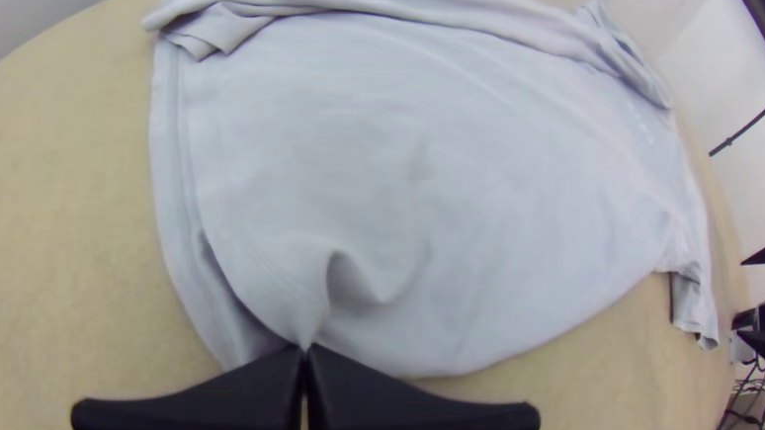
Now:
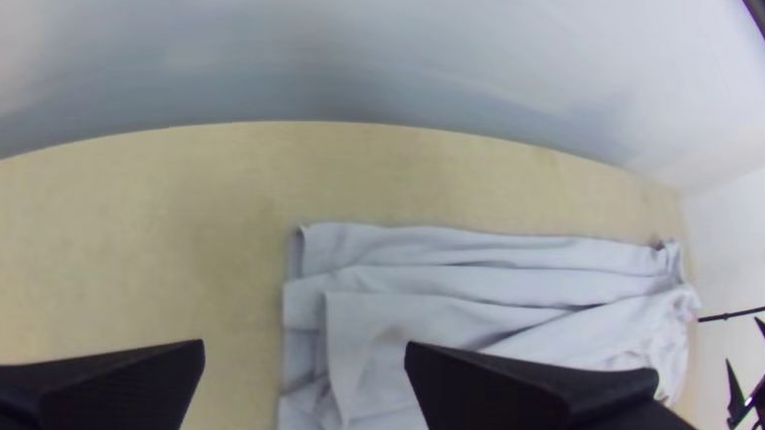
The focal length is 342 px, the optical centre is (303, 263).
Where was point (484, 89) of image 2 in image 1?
out of view
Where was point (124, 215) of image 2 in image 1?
[54, 51]
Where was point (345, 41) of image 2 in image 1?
out of view
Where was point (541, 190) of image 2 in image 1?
out of view
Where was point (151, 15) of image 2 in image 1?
out of view
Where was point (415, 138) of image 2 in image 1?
out of view
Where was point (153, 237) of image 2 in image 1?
[71, 49]
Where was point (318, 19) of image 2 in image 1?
out of view
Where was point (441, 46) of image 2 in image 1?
out of view
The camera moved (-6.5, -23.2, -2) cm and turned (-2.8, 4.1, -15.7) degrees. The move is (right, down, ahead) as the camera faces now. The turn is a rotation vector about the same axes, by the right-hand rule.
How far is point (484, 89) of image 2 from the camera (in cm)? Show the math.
Match in image 1: out of view, so can't triangulate
Estimated depth ~ 36.2 cm
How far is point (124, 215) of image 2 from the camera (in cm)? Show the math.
Match in image 1: (54, 51)
Lens distortion: too large to triangulate
Estimated depth ~ 19.8 cm
